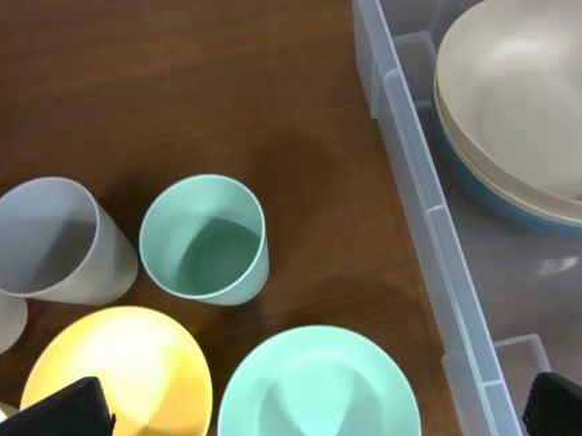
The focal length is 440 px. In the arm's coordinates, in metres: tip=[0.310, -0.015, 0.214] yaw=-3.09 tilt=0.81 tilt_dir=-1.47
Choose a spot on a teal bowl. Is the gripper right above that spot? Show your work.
Teal bowl: at (319, 417)
Going straight down, the gripper lands at: (336, 403)
Offset right in the picture ≈ -0.012 m
Offset up in the picture ≈ -0.009 m
Picture right, in the arm's axes = (cos(yaw), sin(yaw)) = (cos(-3.09), sin(-3.09)) = (-0.999, -0.052)
Picture up, in the arm's axes = (-sin(yaw), cos(yaw)) = (0.052, -0.999)
Move = offset right * picture right + offset up * picture up = -0.012 * (-0.999, -0.052) + (-0.009) * (0.052, -0.999) = (0.012, 0.010) m
Goal = tip + move = (0.310, -0.015) + (0.012, 0.010) = (0.322, -0.005) m
Length of the move = sqrt(0.012^2 + 0.010^2) = 0.016 m
Lined up (within 0.02 m)? 0.016 < 0.02, so yes
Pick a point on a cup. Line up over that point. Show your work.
Cup: at (56, 251)
Going straight down, the gripper lands at: (336, 403)
Offset right in the picture ≈ -0.207 m
Offset up in the picture ≈ 0.102 m
Picture right, in the arm's axes = (cos(yaw), sin(yaw)) = (cos(-3.09), sin(-3.09)) = (-0.999, -0.052)
Picture up, in the arm's axes = (-sin(yaw), cos(yaw)) = (0.052, -0.999)
Move = offset right * picture right + offset up * picture up = -0.207 * (-0.999, -0.052) + 0.102 * (0.052, -0.999) = (0.212, -0.091) m
Goal = tip + move = (0.310, -0.015) + (0.212, -0.091) = (0.522, -0.106) m
Length of the move = sqrt(0.212^2 + (-0.091)^2) = 0.231 m
Lined up already (within 0.02 m)? 0.231 >= 0.02, so no
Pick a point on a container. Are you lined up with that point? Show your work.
Container: at (520, 282)
Going straight down, the gripper lands at: (336, 403)
Offset right in the picture ≈ 0.138 m
Offset up in the picture ≈ 0.087 m
Picture right, in the arm's axes = (cos(yaw), sin(yaw)) = (cos(-3.09), sin(-3.09)) = (-0.999, -0.052)
Picture up, in the arm's axes = (-sin(yaw), cos(yaw)) = (0.052, -0.999)
Move = offset right * picture right + offset up * picture up = 0.138 * (-0.999, -0.052) + 0.087 * (0.052, -0.999) = (-0.133, -0.094) m
Goal = tip + move = (0.310, -0.015) + (-0.133, -0.094) = (0.177, -0.109) m
Length of the move = sqrt((-0.133)^2 + (-0.094)^2) = 0.163 m
Lined up (within 0.02 m)? 0.163 >= 0.02, so no
